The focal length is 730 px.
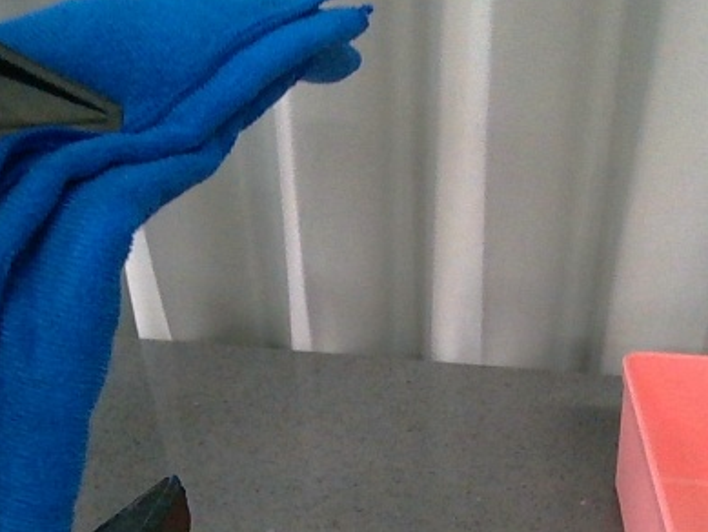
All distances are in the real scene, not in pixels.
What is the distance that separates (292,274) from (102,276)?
501 millimetres

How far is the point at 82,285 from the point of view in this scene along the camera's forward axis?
179mm

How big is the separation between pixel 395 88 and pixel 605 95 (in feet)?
0.571

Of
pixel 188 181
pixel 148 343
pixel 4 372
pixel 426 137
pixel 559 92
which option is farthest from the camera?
pixel 148 343

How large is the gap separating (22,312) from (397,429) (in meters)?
0.448

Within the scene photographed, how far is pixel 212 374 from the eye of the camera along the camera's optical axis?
68.4 cm

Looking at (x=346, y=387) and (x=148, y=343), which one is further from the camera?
(x=148, y=343)

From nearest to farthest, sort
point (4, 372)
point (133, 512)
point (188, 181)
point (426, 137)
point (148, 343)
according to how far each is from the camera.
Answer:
point (133, 512) → point (4, 372) → point (188, 181) → point (426, 137) → point (148, 343)

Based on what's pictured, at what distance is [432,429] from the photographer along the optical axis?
0.588m

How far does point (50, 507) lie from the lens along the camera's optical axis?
0.575 feet

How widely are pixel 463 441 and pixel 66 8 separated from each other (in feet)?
1.466

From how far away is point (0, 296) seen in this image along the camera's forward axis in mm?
174

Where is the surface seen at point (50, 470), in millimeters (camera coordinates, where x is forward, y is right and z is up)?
(175, -72, -49)

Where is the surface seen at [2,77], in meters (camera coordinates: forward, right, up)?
(0.187, -0.084, 0.045)

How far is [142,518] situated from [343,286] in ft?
1.986

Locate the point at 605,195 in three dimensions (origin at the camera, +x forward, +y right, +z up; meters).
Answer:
(0.633, 0.223, 0.062)

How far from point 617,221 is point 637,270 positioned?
0.047 m

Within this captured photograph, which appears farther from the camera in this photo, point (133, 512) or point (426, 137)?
point (426, 137)

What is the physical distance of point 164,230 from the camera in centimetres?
69.2

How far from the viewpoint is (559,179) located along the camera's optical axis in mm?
616

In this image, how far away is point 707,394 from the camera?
1.578 ft

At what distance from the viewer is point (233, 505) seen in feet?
1.693

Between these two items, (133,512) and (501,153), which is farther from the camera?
(501,153)
